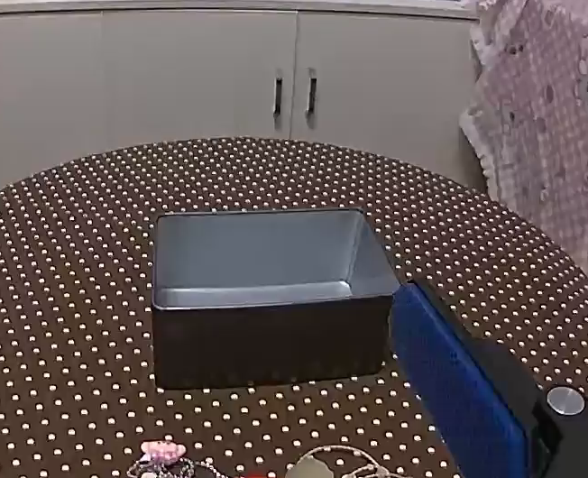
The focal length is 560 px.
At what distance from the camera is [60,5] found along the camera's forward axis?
908 millimetres

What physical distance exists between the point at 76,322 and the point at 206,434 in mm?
124

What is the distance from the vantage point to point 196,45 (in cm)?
100.3

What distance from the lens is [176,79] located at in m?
1.03

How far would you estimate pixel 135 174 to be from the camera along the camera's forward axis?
0.52 m

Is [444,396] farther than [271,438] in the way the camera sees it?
No

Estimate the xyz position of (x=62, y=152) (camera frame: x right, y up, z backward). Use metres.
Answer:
(-0.479, 0.173, -1.077)

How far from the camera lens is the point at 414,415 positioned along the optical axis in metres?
0.32

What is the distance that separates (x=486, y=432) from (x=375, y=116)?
44.04 inches

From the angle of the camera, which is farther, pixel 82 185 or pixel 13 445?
pixel 82 185

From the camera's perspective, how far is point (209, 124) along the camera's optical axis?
43.24 inches

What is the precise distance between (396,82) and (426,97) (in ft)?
0.27

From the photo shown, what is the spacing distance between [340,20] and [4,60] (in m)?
0.68

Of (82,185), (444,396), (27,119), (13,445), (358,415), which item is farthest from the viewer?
(27,119)

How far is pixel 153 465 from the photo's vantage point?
0.26 m

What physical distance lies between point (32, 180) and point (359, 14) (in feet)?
2.51

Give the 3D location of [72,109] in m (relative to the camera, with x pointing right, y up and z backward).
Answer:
(-0.440, 0.254, -1.027)

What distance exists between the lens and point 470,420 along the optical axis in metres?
0.09

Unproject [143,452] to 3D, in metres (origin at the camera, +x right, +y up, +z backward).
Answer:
(-0.074, -0.118, -0.278)

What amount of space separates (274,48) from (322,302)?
0.84 m

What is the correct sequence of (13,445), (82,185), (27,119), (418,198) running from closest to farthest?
(13,445) → (82,185) → (418,198) → (27,119)

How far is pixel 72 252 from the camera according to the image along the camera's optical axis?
41.2 centimetres
